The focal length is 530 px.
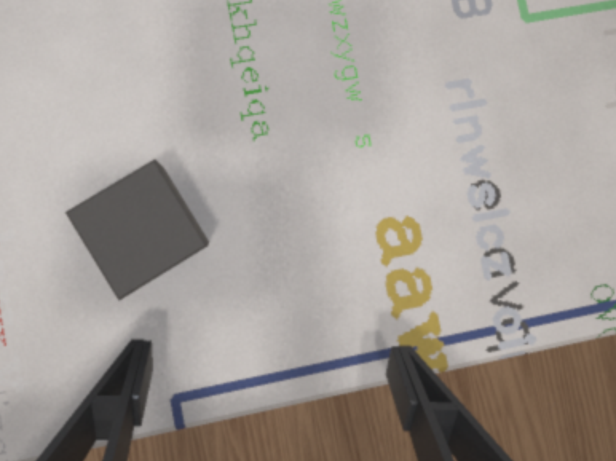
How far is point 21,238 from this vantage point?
141 mm

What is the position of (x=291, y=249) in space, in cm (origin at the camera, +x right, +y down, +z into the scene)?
(-0.5, 0.5, 15.4)

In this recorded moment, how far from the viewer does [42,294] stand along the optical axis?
14.2cm

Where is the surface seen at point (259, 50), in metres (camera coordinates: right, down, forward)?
(-0.014, -0.053, 0.151)

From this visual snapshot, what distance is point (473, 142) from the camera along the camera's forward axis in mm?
163

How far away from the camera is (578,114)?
169 millimetres

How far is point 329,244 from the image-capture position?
15.6 cm

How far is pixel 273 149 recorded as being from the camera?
152 mm

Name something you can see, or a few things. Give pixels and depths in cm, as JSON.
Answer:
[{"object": "cube", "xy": [138, 228], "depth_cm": 12.2}]

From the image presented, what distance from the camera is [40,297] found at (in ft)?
0.466

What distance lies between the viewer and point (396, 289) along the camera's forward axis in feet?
0.524
